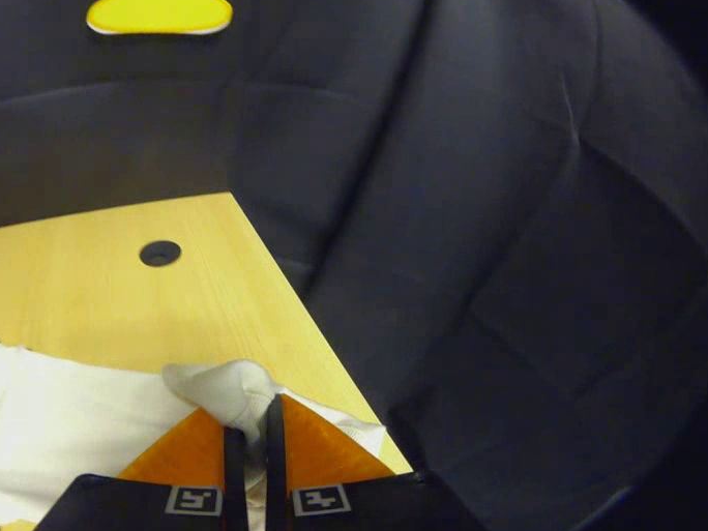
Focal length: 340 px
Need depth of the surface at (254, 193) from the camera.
53.9 centimetres
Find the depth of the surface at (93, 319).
27.0 centimetres
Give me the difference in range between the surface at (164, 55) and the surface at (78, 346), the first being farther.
3.9 centimetres
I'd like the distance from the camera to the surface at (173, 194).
46.1 centimetres
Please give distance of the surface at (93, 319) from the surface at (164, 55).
37.4 centimetres
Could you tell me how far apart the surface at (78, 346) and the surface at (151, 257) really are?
16.9 centimetres
